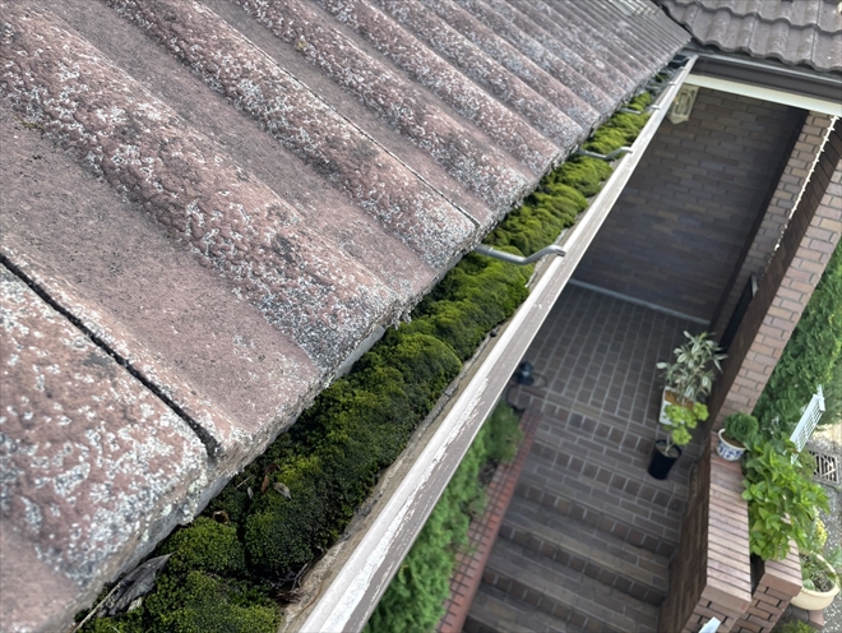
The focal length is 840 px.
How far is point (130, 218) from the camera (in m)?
2.120
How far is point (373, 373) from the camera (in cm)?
240.7
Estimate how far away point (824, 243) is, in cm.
499.5
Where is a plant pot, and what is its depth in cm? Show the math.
Position in the image: (815, 596)
Edges: (799, 608), (832, 568)
Apparent size = sqrt((832 - 799)**2 + (608 - 568)**2) = 52 px
Real size ~ 30.1 cm
Distance from the camera = focal length * real size / apparent size = 840 * 30.1 / 52 = 486.2 cm
